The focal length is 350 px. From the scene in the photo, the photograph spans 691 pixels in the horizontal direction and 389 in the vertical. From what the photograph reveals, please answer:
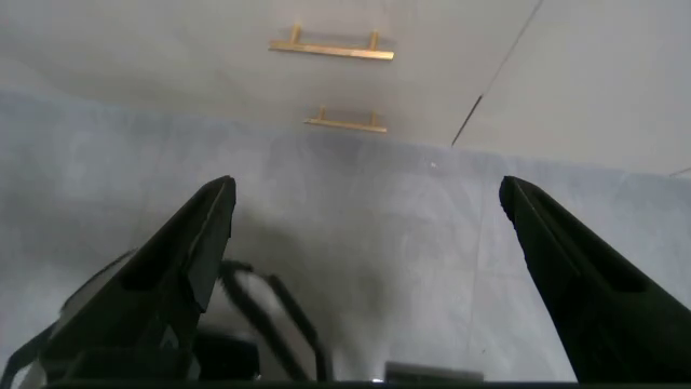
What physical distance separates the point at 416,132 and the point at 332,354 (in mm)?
509

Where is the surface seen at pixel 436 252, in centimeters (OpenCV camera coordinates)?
(20.8, 12.8, 78.2)

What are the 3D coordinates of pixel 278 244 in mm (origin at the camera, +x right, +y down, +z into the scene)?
(-149, 116, 819)

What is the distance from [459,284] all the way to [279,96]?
21.17 inches

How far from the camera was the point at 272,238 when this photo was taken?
822mm

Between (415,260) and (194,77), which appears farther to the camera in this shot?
(415,260)

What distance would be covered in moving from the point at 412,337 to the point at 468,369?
12.8 cm

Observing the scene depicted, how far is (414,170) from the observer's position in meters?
0.818

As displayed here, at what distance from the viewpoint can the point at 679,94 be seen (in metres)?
0.401

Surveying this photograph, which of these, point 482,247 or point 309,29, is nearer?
point 309,29

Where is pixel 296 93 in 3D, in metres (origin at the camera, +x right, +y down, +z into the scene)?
(-0.072, -0.158, 0.553)

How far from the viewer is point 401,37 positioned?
0.386 m

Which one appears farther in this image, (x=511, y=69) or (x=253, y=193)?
(x=253, y=193)

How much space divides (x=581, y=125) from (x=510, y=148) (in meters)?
0.119

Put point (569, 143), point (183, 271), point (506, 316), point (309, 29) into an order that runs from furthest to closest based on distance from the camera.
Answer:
point (506, 316)
point (569, 143)
point (309, 29)
point (183, 271)

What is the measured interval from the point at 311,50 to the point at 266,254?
52.6 centimetres

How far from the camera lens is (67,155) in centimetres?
90.6

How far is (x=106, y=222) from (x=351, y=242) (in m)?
0.600

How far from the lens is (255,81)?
1.788ft

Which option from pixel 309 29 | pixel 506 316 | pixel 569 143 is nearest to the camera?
pixel 309 29

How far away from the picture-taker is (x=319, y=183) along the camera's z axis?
2.728 ft

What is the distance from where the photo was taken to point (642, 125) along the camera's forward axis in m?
0.478

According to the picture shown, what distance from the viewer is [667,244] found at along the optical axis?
0.751 metres
